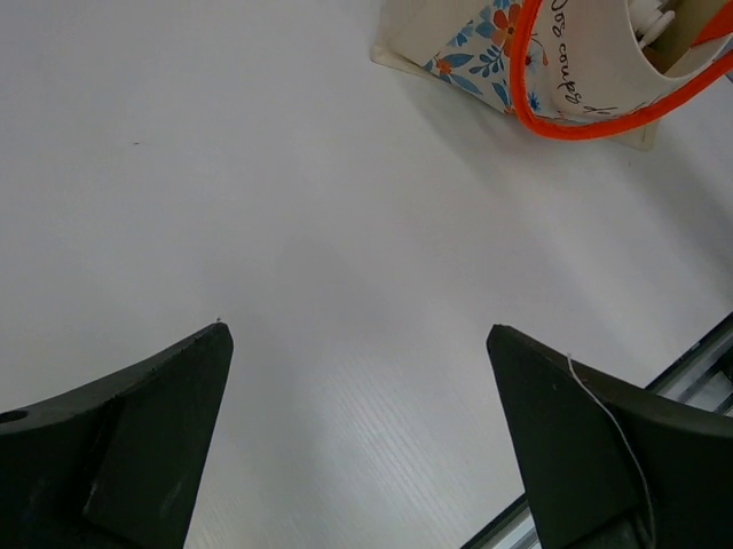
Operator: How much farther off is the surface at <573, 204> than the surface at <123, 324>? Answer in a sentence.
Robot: The surface at <573, 204> is 0.126 meters farther back.
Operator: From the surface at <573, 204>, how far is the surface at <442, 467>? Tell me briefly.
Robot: About 0.301 meters.
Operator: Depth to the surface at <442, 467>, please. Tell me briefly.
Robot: Maybe 0.356 meters.
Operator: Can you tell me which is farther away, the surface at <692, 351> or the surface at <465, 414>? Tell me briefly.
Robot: Looks like the surface at <692, 351>.
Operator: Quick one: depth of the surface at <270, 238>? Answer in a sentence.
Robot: Its depth is about 0.390 meters.
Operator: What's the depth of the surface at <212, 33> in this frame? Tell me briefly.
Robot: 0.450 meters or so.
